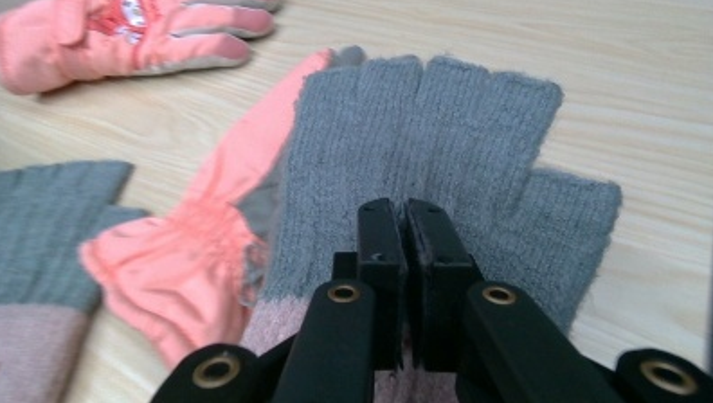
Q: Which is nearer in depth, pixel (650, 274) or pixel (60, 80)?
A: pixel (650, 274)
Q: depth of pixel (564, 87)
Report lengths in millimeters. Digits only.
A: 249
Q: Pixel (550, 276) closer than 60 mm to the lens? (yes/no)
A: no
Q: camera to pixel (71, 272) distance pls
Report lengths in millimeters. Digits only.
A: 215
Q: In this image, which is closer: pixel (596, 351) or pixel (332, 231)?
A: pixel (332, 231)
